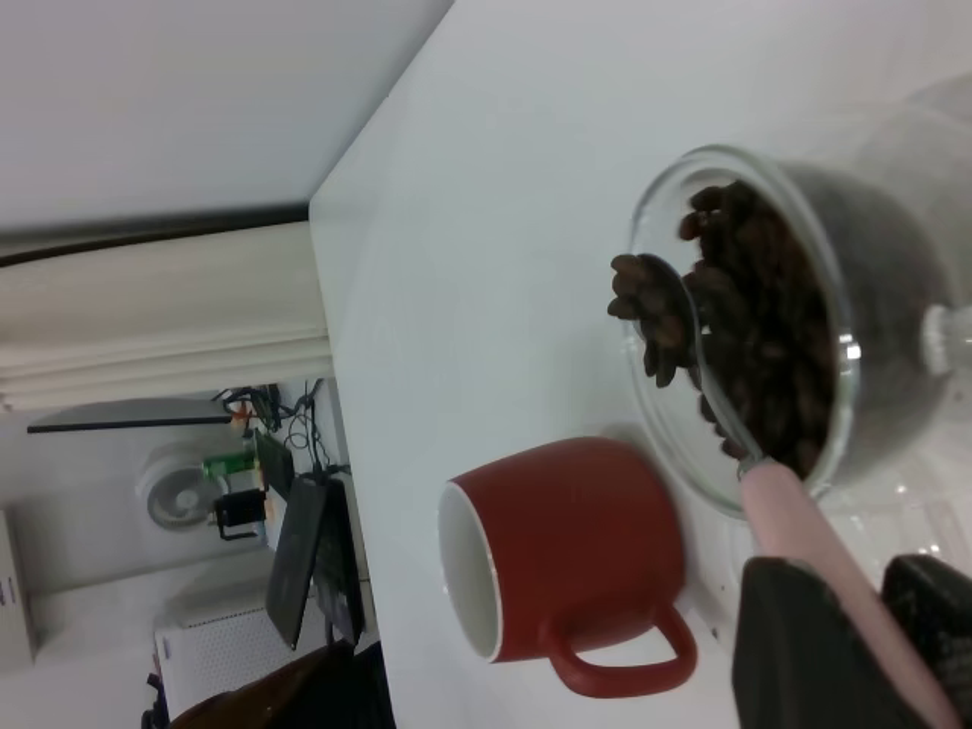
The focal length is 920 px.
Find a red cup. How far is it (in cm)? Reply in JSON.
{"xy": [562, 538], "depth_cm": 37.0}
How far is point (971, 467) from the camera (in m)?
0.254
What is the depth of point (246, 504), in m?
2.520
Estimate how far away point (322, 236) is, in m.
0.948
